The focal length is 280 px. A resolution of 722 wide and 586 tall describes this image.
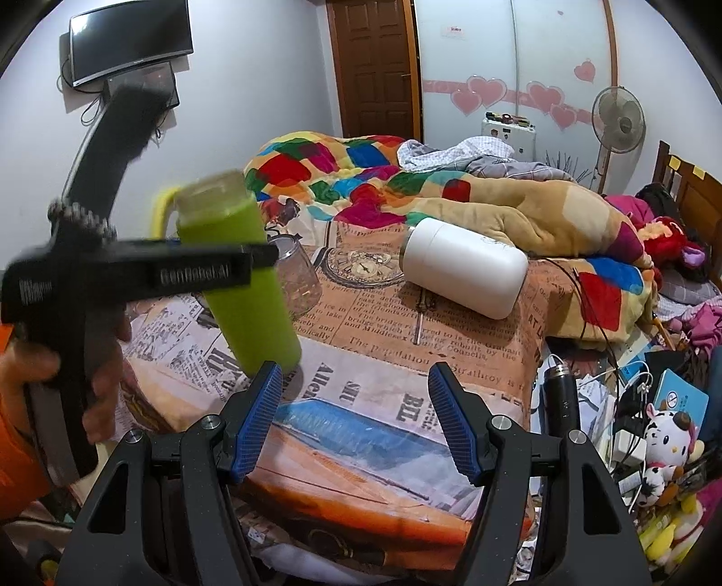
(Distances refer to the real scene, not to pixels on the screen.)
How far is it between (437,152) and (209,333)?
99.8 centimetres

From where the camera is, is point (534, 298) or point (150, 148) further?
point (150, 148)

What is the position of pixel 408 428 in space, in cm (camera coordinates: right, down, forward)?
(5.1, 11.9, 23.2)

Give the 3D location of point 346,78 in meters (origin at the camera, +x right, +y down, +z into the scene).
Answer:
(-0.060, -2.253, 2.198)

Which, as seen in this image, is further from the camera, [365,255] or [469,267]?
[365,255]

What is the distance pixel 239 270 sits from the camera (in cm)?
12.4

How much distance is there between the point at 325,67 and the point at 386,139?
206.1cm

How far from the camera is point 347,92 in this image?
2.310 meters

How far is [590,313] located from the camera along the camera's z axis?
15.06 inches

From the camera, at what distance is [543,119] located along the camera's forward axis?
1316 millimetres

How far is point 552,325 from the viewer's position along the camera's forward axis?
41.4 cm

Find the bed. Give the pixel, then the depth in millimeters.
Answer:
(406, 360), 282 millimeters

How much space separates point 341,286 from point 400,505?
274mm

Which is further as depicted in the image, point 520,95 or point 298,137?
point 520,95

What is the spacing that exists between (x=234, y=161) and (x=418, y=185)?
1404 millimetres

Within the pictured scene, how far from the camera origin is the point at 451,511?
0.169 meters

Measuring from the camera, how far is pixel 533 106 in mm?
1294

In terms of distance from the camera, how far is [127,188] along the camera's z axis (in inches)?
37.25
